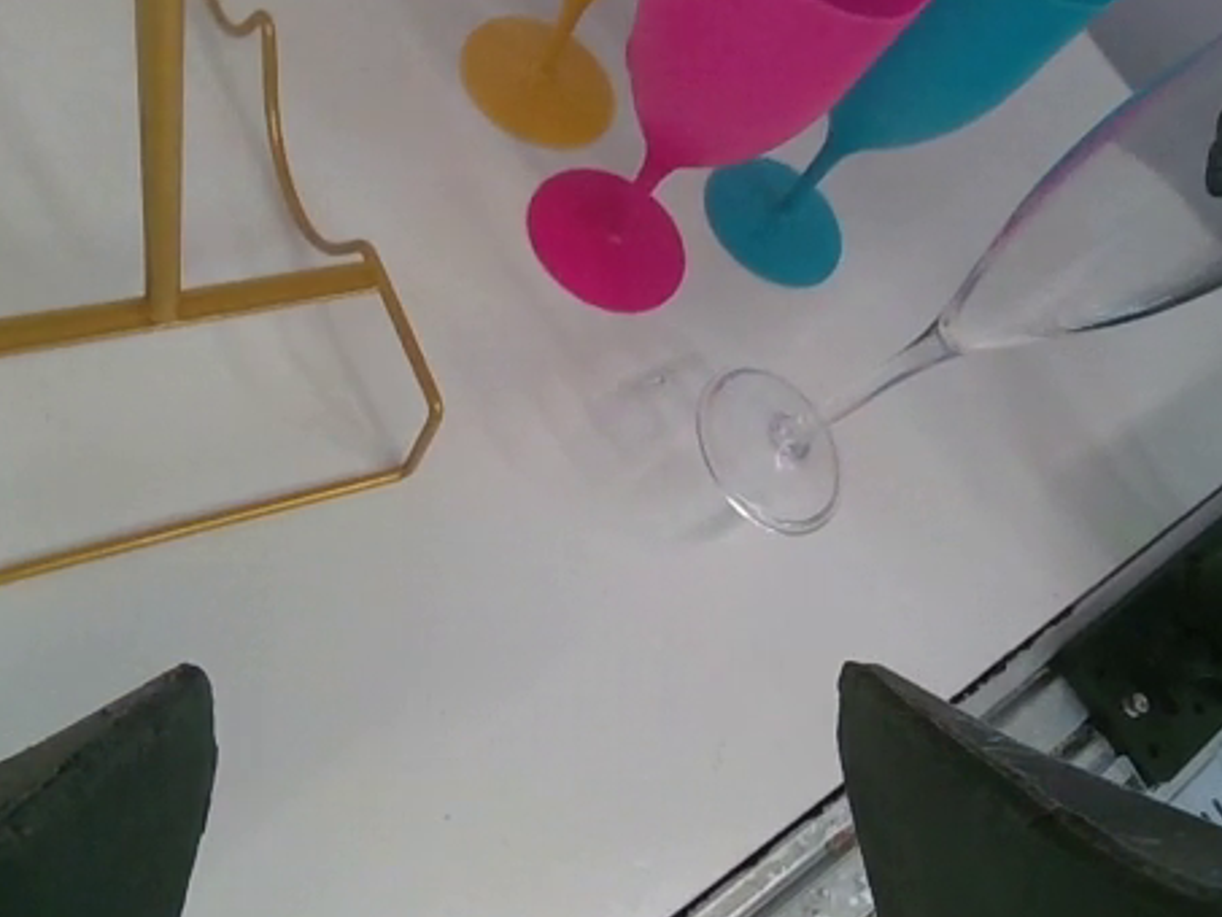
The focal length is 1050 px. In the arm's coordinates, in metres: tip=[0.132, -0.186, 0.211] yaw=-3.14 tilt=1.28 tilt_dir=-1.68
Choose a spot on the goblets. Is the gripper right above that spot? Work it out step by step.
Goblets: at (775, 28)
Spot straight below the gripper: (305, 860)
Offset right in the picture ~ 0.098 m
Offset up in the picture ~ 0.228 m
Picture right, in the arm's axes = (cos(yaw), sin(yaw)) = (cos(-3.14), sin(-3.14)) = (-1.000, -0.002)
Picture up, in the arm's axes = (-sin(yaw), cos(yaw)) = (0.002, -1.000)
Move = offset right * picture right + offset up * picture up = 0.098 * (-1.000, -0.002) + 0.228 * (0.002, -1.000) = (-0.098, -0.228) m
Target = tip + move = (0.132, -0.186) + (-0.098, -0.228) = (0.034, -0.414) m
Distance to move = sqrt((-0.098)**2 + (-0.228)**2) = 0.248 m
Lined up (within 0.02 m)? 0.248 >= 0.02, so no
